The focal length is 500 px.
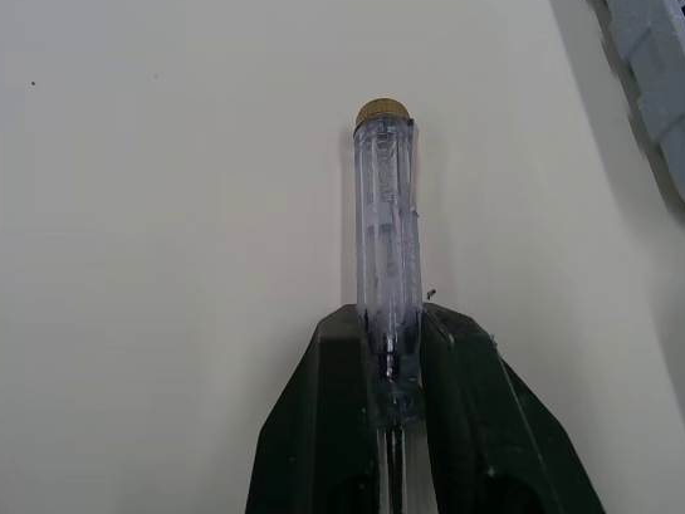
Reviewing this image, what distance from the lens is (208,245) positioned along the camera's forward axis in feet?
0.35

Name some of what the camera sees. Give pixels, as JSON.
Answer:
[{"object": "clear-handled screwdriver", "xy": [387, 259]}]

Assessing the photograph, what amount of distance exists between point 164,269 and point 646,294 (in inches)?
4.09

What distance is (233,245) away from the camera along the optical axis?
0.11 meters

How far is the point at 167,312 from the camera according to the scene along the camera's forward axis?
10.1 cm

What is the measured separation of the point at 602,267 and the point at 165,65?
0.12m

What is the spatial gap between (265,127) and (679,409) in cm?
10.8

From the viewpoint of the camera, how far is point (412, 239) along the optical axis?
0.10m

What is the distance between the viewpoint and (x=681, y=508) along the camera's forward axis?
88mm

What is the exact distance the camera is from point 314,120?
0.399 ft

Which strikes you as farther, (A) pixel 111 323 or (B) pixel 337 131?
(B) pixel 337 131

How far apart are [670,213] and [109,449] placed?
0.427ft

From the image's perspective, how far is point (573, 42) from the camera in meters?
0.13

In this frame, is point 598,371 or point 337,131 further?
point 337,131

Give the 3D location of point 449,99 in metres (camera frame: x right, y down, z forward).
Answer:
(0.027, -0.040, 0.126)

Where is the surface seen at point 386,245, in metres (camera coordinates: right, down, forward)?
(0.009, -0.002, 0.098)

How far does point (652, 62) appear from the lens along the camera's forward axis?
11.4cm
